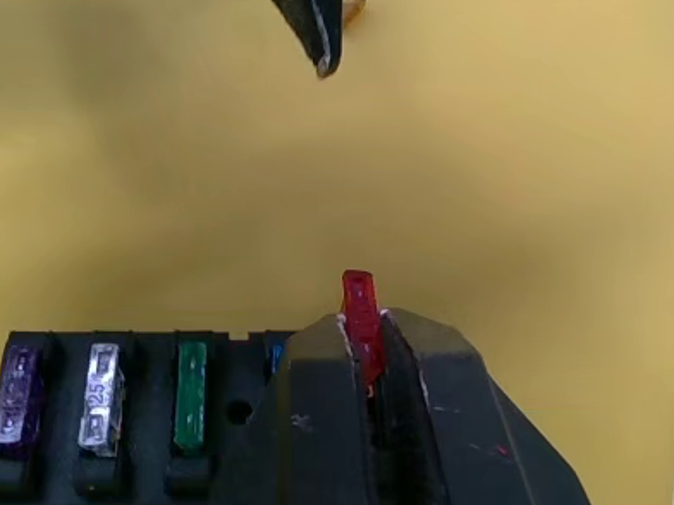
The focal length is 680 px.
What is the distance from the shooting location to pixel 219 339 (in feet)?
0.421

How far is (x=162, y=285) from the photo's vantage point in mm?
161

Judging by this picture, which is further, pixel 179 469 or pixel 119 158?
pixel 119 158

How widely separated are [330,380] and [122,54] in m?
0.169

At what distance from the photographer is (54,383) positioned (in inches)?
4.78

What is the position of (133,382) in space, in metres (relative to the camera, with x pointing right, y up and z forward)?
(-0.038, -0.024, 0.122)

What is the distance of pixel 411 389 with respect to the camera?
75mm

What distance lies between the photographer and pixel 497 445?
67mm

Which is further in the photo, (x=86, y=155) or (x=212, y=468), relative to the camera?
(x=86, y=155)

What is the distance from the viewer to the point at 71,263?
0.530ft

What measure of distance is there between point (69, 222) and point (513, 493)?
139 millimetres

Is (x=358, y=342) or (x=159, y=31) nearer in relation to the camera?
(x=358, y=342)

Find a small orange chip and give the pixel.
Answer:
[351,6]

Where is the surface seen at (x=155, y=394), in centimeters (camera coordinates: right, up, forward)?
(-3.3, -2.6, 12.2)

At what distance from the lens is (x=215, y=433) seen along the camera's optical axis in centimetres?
11.6

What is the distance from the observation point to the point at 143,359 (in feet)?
0.411

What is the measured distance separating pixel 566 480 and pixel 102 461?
0.249 feet
